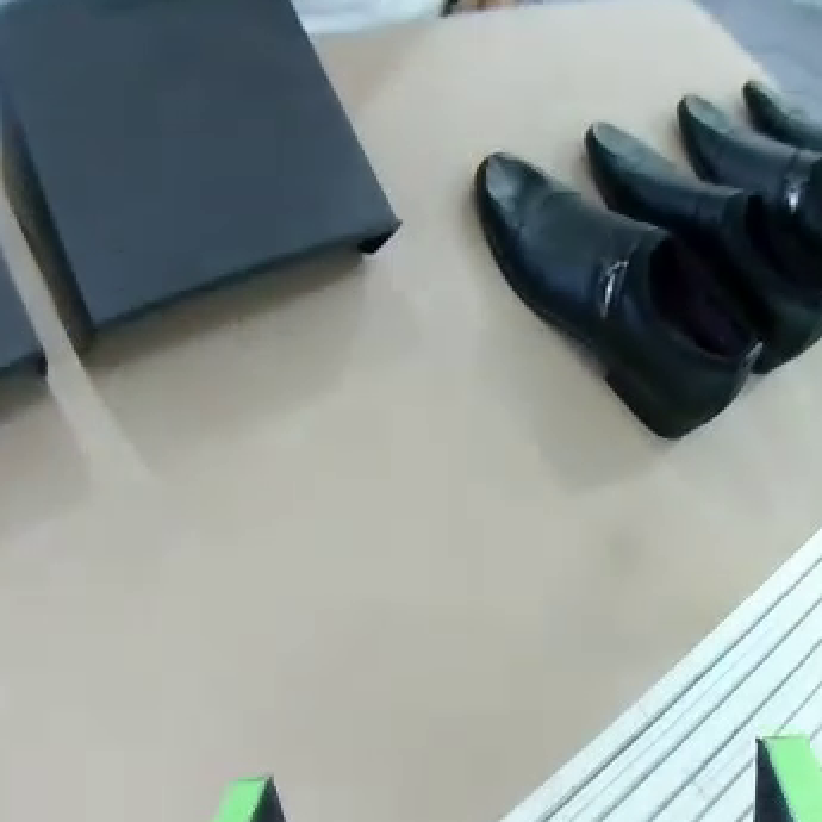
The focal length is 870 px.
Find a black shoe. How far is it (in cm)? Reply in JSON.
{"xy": [608, 279], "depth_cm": 59.0}
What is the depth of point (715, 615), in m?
0.610
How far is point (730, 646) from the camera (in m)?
0.775
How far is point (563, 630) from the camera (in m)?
0.559
